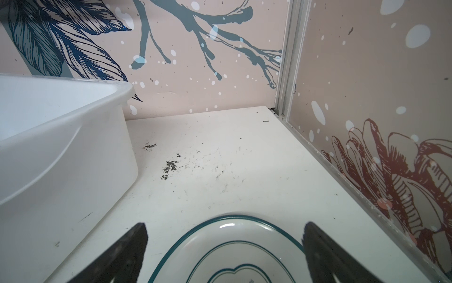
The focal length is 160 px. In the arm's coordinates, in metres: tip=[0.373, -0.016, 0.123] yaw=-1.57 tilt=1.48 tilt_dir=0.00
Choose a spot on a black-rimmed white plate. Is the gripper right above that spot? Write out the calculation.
Black-rimmed white plate: pixel (234, 249)
Spot straight below the gripper: below the picture
Error right in the picture ≈ 0.011 m
Error up in the picture ≈ 0.042 m
Picture right, in the arm's axes = (cos(yaw), sin(yaw)) = (cos(-1.57), sin(-1.57)) = (0.001, -1.000)
Picture up, in the arm's axes = (-sin(yaw), cos(yaw)) = (1.000, 0.001)
Move = error right · picture right + error up · picture up = 0.011 · (0.001, -1.000) + 0.042 · (1.000, 0.001) = (0.042, -0.011) m
Goal = tip + move = (0.373, -0.016) + (0.042, -0.011) = (0.415, -0.027) m
Length of the move = √(0.042² + (-0.011)²) = 0.043 m
Lined up (within 0.02 m)? 0.043 ≥ 0.02, so no
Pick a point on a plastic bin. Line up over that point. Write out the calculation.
Plastic bin: pixel (69, 169)
Spot straight below the gripper: below the picture
Error right in the picture ≈ -0.144 m
Error up in the picture ≈ 0.060 m
Picture right, in the arm's axes = (cos(yaw), sin(yaw)) = (cos(-1.57), sin(-1.57)) = (0.001, -1.000)
Picture up, in the arm's axes = (-sin(yaw), cos(yaw)) = (1.000, 0.001)
Move = error right · picture right + error up · picture up = -0.144 · (0.001, -1.000) + 0.060 · (1.000, 0.001) = (0.060, 0.144) m
Goal = tip + move = (0.373, -0.016) + (0.060, 0.144) = (0.433, 0.128) m
Length of the move = √(0.060² + 0.144²) = 0.156 m
Already lined up (within 0.02 m)? 0.156 ≥ 0.02, so no
